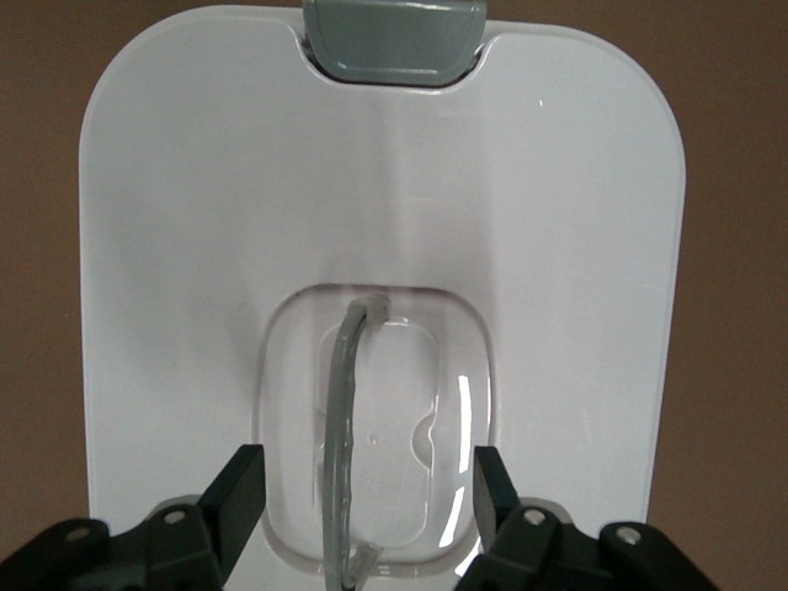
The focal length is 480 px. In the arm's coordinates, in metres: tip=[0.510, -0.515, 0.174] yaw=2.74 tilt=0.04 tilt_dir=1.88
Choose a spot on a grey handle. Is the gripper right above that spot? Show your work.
Grey handle: at (339, 443)
Going straight down, the gripper lands at: (370, 441)
Error right in the image ≈ -0.012 m
Error up in the image ≈ 0.003 m
Image right, in the arm's axes = (cos(yaw), sin(yaw)) = (cos(2.74), sin(2.74)) = (-0.920, 0.391)
Image up, in the arm's axes = (-sin(yaw), cos(yaw)) = (-0.391, -0.920)
Move = error right * image right + error up * image up = -0.012 * (-0.920, 0.391) + 0.003 * (-0.391, -0.920) = (0.010, -0.007) m
Goal = tip + move = (0.510, -0.515) + (0.010, -0.007) = (0.520, -0.522) m
Length of the move = sqrt(0.010^2 + (-0.007)^2) = 0.012 m
Lined up (within 0.02 m)? 0.012 < 0.02, so yes
